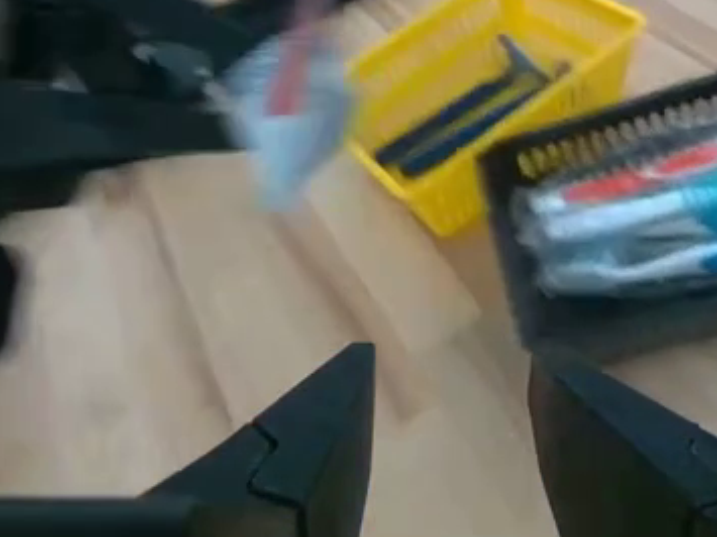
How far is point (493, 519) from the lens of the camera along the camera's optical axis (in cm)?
26.1

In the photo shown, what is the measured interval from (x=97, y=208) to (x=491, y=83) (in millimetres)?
289

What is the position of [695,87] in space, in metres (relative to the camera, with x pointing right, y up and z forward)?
(0.148, 0.079, 0.276)

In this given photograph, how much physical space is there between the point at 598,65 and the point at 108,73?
1.142 ft

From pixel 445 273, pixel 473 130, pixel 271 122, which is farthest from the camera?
pixel 473 130

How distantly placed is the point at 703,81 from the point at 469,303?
14.6 centimetres

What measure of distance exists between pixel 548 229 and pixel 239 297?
182 millimetres

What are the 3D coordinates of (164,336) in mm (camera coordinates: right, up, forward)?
(-110, -39, 385)

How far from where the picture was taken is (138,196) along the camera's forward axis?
0.471 meters

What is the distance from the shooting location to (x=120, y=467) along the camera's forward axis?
345mm

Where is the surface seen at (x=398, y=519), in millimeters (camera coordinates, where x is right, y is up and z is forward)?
(17, -105, 275)

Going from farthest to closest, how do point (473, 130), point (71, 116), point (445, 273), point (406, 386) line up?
point (473, 130) > point (445, 273) > point (406, 386) > point (71, 116)

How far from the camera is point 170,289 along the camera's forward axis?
0.405 m

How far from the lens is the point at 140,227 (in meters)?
0.451

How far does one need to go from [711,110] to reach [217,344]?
274 millimetres

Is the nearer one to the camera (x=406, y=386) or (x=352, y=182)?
(x=406, y=386)

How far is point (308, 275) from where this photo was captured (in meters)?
0.371

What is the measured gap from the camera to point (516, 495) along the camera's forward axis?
263mm

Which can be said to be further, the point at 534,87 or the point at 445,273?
the point at 534,87

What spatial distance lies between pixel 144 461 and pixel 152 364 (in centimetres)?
5.7

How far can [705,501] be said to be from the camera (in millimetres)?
58

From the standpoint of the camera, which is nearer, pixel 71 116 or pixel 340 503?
pixel 340 503

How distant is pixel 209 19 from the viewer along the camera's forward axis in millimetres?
138
